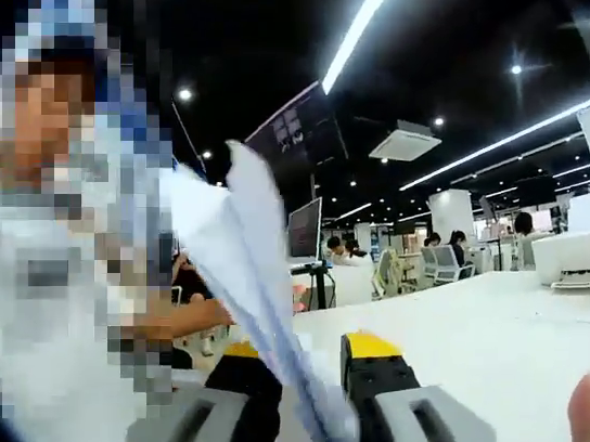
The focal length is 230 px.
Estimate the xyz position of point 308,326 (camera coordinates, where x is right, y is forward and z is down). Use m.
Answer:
(0.030, 0.502, 0.251)

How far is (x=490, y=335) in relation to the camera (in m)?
0.255

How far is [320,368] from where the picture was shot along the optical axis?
0.281m

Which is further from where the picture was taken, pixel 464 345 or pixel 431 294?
pixel 431 294

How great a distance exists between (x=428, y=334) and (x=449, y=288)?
48.6 centimetres

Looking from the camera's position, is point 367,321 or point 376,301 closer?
point 367,321

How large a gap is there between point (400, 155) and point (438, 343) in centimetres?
377.9

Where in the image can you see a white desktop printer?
(584, 258)

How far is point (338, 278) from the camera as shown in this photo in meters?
2.121

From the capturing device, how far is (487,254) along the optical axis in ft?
8.258

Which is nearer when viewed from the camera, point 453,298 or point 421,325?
point 421,325

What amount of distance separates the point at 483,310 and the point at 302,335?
45.3 centimetres

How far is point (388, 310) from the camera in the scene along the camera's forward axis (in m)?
0.570

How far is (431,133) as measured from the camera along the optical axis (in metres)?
2.849

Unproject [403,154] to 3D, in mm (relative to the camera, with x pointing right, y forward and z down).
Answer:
(1823, 3444, -1157)

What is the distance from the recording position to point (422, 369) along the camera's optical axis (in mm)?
227

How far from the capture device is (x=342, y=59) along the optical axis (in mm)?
1640

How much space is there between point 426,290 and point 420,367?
60.9 cm
